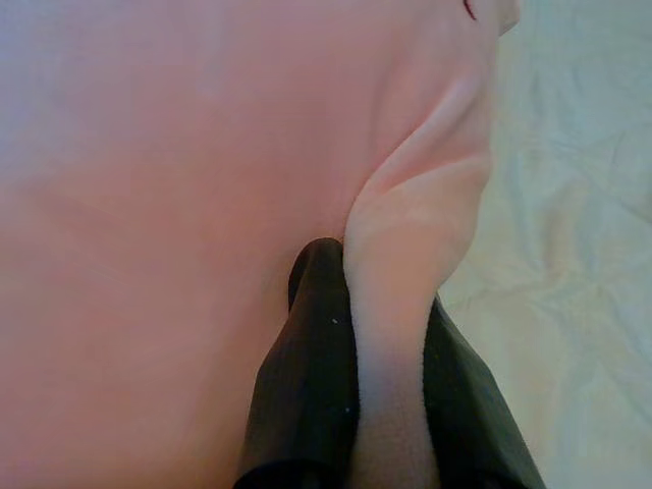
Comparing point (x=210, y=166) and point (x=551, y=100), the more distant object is point (x=551, y=100).
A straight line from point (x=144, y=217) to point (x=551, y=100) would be 0.282 m long.
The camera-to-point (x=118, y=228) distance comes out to 0.086 m.
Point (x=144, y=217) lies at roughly 0.088 m from the camera.
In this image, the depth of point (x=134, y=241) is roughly 0.087 m.
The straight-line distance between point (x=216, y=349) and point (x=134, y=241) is 0.028 m.
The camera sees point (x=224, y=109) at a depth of 0.097 m.
